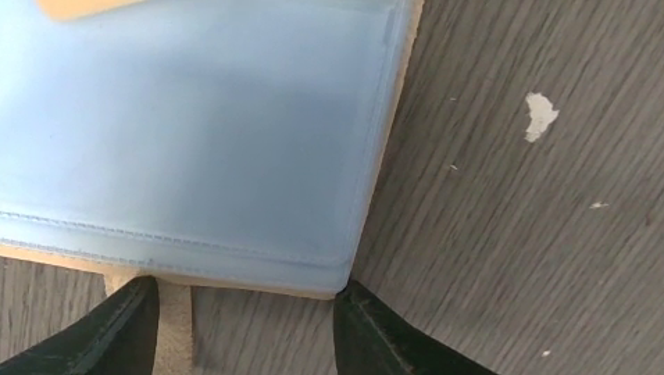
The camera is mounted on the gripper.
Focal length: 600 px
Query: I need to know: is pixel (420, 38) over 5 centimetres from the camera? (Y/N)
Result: Y
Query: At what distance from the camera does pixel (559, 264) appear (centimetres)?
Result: Close to 14.8 centimetres.
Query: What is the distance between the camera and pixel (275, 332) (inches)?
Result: The camera is 6.1 inches from pixel (275, 332).
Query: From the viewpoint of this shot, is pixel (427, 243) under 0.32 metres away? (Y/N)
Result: Y
